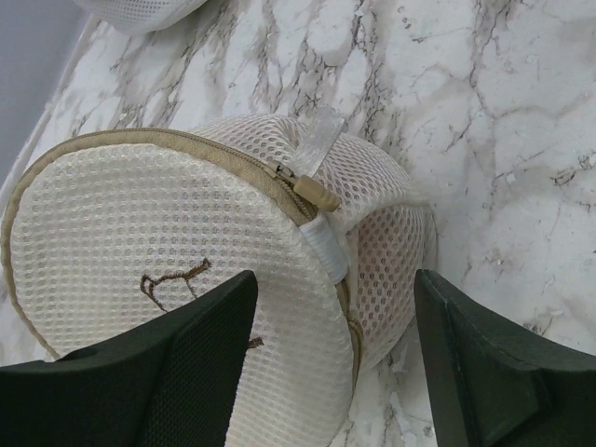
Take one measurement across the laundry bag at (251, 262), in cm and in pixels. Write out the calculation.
True size ~ 17.9 cm
Edge pixels: (42, 156), (398, 337)
Size in the image = sqrt((398 - 42)**2 + (337 - 156)**2) = 399 px
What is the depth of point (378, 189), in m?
0.187
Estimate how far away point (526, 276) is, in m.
0.227
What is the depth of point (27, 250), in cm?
16.3
